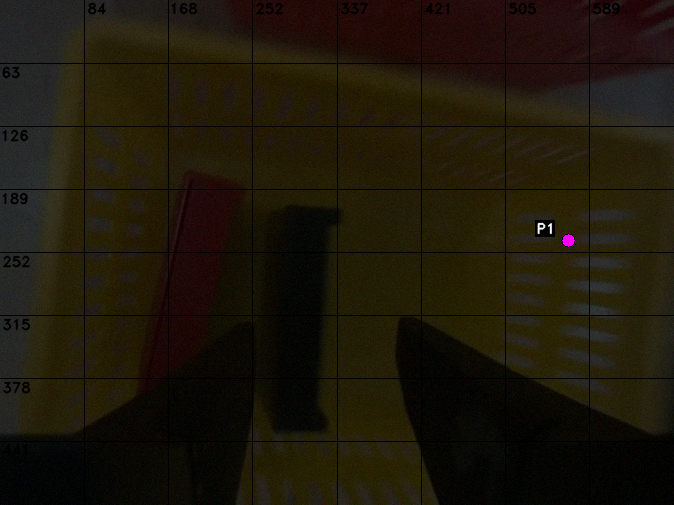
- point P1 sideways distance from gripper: 7.7 centimeters to the right
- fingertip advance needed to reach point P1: 3.8 centimeters
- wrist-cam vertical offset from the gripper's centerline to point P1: 1.2 centimeters up
